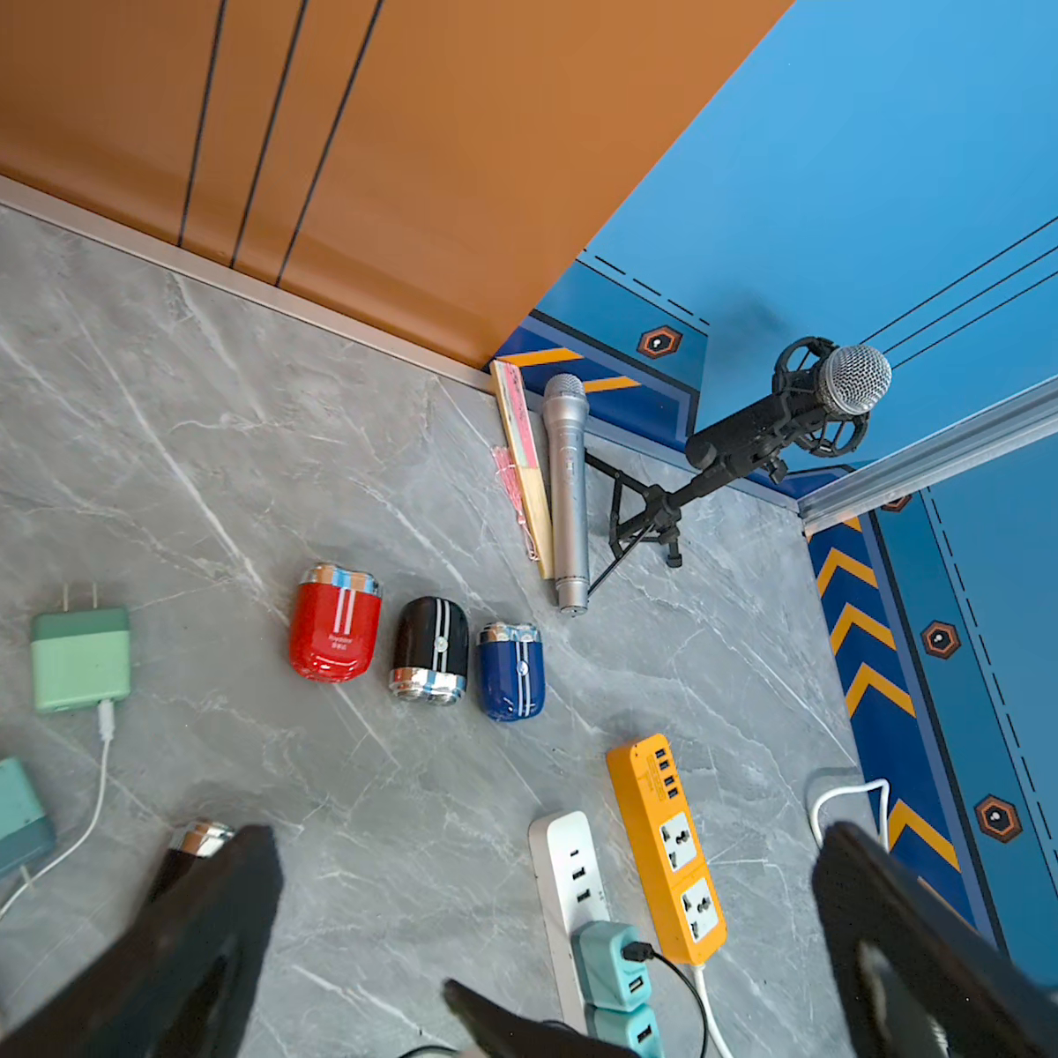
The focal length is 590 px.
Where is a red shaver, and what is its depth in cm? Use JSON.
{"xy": [334, 623], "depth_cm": 38.4}
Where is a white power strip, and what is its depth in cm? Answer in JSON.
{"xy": [573, 880], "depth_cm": 43.0}
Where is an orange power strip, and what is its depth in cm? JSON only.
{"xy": [668, 851], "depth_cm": 48.4}
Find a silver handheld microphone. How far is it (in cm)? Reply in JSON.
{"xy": [565, 485], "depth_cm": 56.1}
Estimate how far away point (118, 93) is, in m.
0.375
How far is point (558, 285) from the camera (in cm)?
53.3
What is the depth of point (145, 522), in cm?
37.1
